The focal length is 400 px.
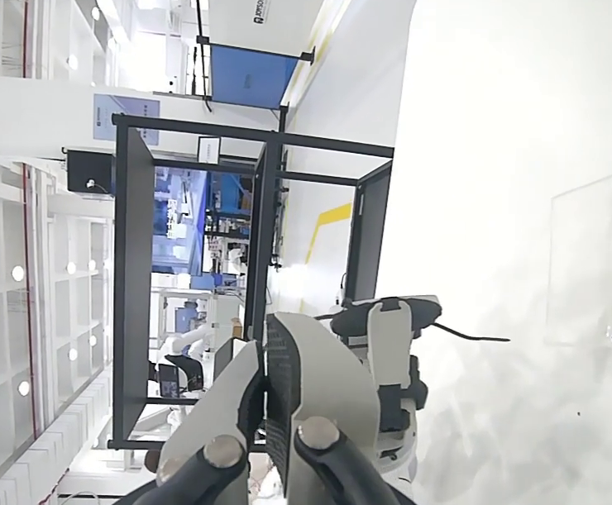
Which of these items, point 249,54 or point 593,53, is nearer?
point 593,53

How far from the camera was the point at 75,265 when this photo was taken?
4.35 meters

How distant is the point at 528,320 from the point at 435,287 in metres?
0.14

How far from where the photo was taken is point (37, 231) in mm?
3592

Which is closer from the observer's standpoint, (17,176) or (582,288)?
(582,288)

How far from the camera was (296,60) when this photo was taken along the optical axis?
11.472ft

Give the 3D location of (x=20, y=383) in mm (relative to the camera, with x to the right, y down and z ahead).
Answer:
(-2790, 1270, 3483)

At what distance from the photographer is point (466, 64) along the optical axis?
0.47 meters

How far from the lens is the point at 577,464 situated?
0.825 ft

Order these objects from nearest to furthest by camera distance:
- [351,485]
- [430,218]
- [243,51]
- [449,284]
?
1. [351,485]
2. [449,284]
3. [430,218]
4. [243,51]

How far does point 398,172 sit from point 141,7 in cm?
564.3

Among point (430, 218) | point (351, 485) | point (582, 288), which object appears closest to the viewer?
point (351, 485)

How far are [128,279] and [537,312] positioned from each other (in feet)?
2.63

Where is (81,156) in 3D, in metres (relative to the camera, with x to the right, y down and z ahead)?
(-1.561, -0.652, 2.732)

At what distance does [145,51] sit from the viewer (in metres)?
4.99

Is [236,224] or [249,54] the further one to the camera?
[236,224]

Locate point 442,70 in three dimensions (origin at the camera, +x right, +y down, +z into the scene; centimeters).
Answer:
(16.2, -21.6, 51.7)

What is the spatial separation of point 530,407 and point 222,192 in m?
3.99

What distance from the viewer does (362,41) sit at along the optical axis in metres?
2.39

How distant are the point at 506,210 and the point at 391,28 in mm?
1968

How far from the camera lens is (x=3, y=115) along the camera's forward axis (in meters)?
2.67

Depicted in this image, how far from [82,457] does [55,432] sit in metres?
0.46

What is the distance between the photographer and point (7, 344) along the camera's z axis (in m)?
3.31
